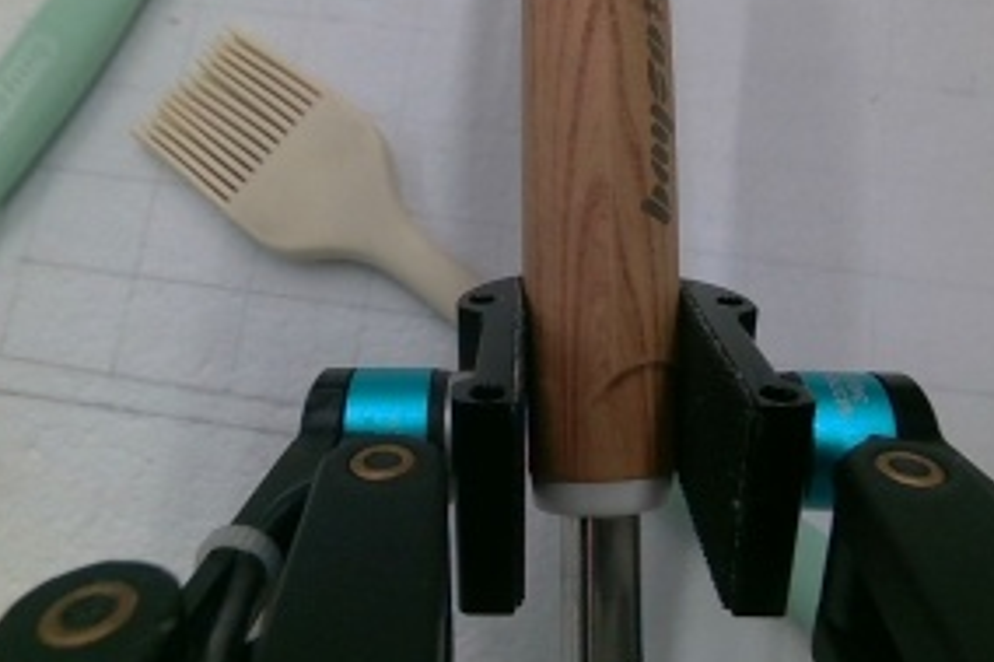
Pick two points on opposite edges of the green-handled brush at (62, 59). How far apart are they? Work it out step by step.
Real size ≈ 1.7 cm
Edge pixels: (25, 32), (92, 82)
Size in the image = √((92 − 25)² + (82 − 32)²) = 84 px
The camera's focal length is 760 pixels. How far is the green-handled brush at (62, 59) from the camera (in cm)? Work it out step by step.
Depth = focal length × real size / size in the image = 760 × 1.7 / 84 = 15.4 cm
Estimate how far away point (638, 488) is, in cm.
9.0
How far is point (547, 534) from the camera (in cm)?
13.7
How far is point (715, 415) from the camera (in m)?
0.08
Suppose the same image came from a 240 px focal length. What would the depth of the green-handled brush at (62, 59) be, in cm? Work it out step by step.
Depth = focal length × real size / size in the image = 240 × 1.7 / 84 = 4.9 cm
